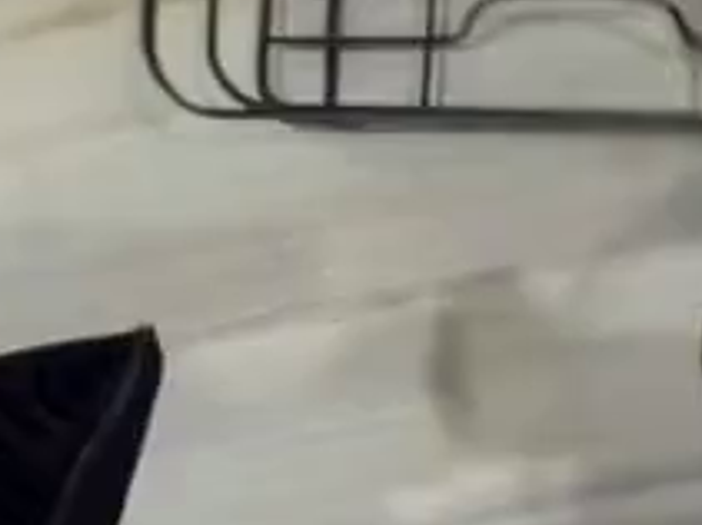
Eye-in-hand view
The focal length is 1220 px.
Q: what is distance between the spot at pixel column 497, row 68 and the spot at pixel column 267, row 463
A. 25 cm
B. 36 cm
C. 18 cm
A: C
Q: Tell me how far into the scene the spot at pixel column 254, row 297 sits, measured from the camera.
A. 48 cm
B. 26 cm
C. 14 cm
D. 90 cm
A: A
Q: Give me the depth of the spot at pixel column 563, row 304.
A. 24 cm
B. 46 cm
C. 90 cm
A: B
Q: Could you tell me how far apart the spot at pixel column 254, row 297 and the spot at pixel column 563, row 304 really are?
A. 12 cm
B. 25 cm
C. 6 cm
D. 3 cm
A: A
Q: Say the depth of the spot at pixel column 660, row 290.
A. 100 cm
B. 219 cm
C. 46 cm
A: C
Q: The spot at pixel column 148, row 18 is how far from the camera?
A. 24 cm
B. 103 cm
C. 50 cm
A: C
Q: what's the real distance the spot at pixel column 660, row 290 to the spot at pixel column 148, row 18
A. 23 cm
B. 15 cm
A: A
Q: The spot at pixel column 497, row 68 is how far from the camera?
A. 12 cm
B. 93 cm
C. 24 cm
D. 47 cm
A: D
